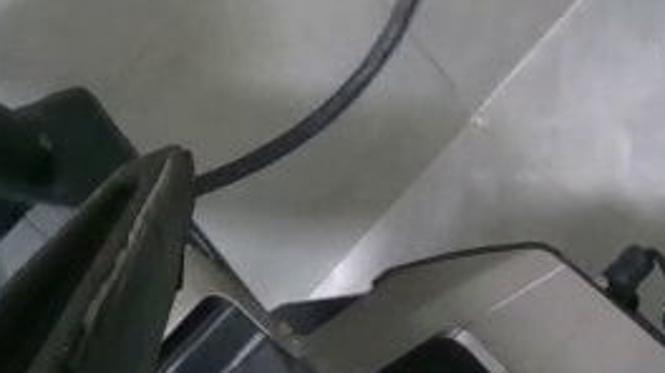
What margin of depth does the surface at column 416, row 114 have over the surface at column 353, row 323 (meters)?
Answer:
Around 0.357 metres
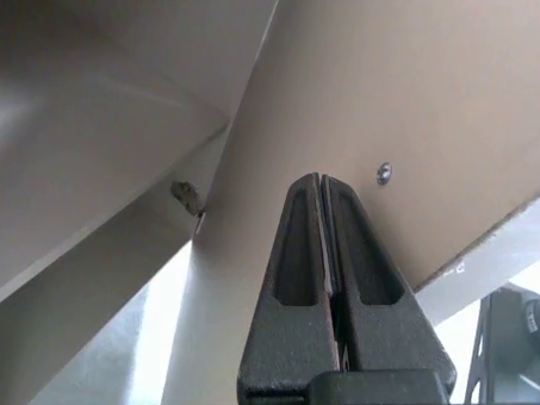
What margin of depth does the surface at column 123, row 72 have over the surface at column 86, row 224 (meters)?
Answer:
Around 0.160 metres
